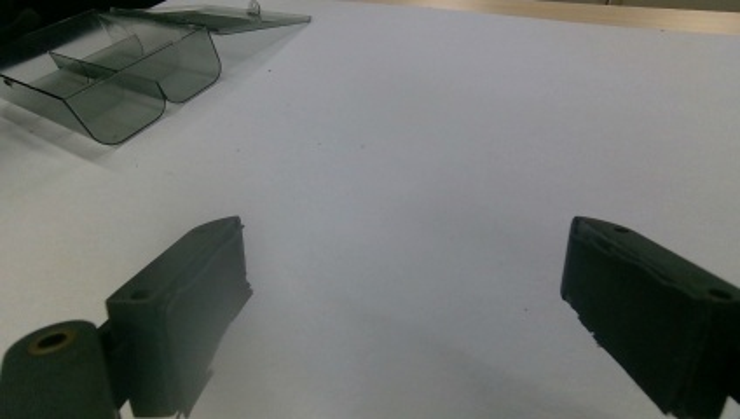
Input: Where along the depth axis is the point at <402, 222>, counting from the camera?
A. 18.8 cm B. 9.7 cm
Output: A
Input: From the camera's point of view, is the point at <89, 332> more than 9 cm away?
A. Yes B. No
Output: B
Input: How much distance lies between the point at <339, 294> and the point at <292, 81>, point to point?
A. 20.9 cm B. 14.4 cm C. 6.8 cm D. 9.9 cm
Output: A
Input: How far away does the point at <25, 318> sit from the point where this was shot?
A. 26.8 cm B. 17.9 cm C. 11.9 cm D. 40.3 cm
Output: B
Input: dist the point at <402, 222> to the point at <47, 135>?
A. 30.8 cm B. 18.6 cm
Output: A
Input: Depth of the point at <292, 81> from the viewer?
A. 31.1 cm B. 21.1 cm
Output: A
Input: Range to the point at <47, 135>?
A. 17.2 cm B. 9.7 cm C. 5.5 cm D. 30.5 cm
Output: D
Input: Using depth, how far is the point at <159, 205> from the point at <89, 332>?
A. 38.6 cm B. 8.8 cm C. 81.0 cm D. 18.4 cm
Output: D
